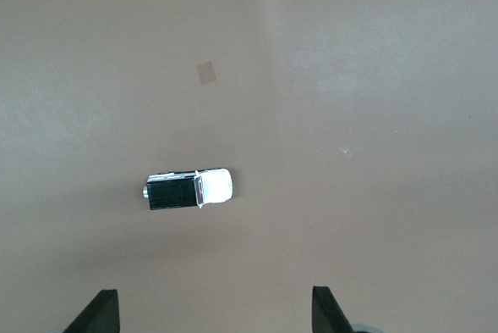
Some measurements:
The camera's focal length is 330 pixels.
how much to nudge the hand left or right for the jeep toy @ <188, 191>
Give it in metres.
left: 0.062 m
how far till the fingertips are even with the jeep toy @ <188, 191>
Give it in metres.
~0.319 m
vertical offset of the jeep toy @ <188, 191> from the tool axis in the gripper's own frame, in metres?
up: 0.006 m
